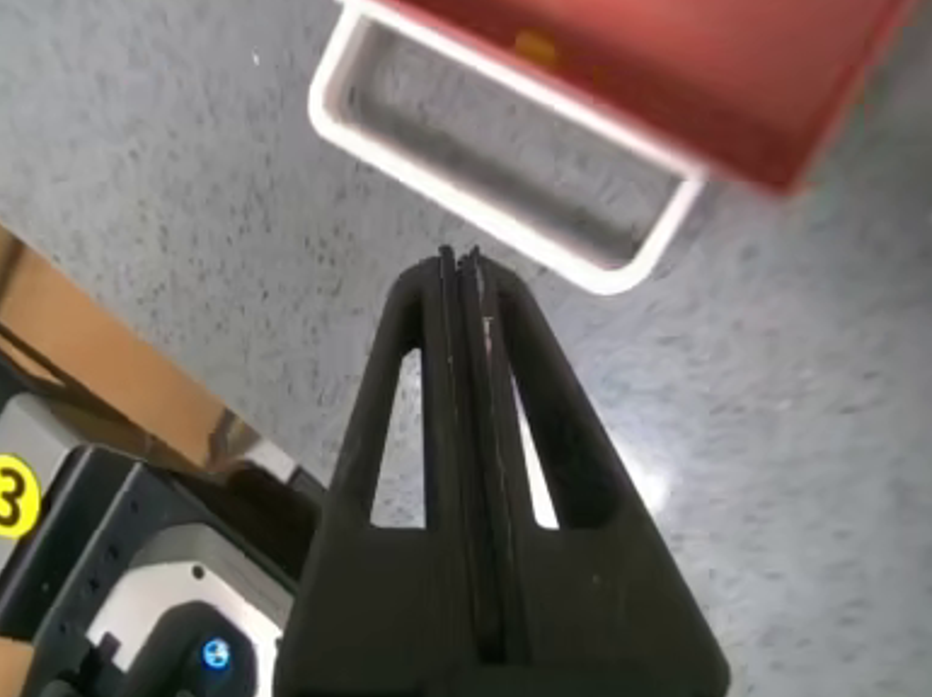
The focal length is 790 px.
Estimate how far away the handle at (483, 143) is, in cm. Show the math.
True size ≈ 14.9 cm
Edges: (321, 60), (670, 239)
Size in pixels = √((670 - 321)² + (239 - 60)²) = 392 px
Distance from the camera = focal length · true size / size in pixels = 790 · 14.9 / 392 = 30.0 cm
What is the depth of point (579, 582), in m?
0.078
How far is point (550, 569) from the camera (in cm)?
7.8
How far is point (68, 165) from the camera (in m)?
0.406
